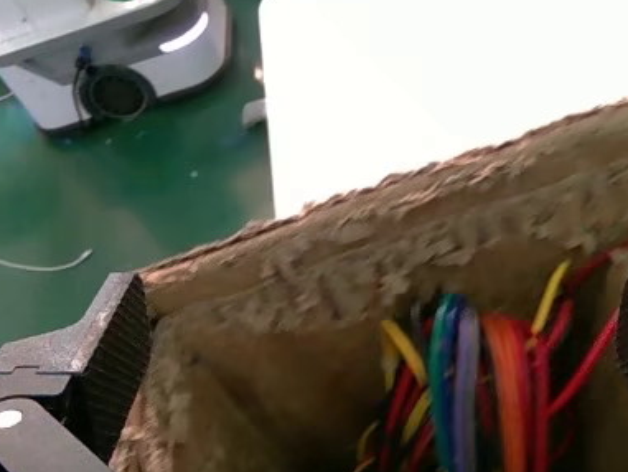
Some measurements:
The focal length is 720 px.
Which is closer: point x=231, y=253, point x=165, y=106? Point x=231, y=253.
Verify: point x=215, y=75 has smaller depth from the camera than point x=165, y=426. Nope.
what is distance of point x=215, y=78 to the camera 202cm.
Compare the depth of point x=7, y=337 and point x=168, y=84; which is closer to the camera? Point x=7, y=337.
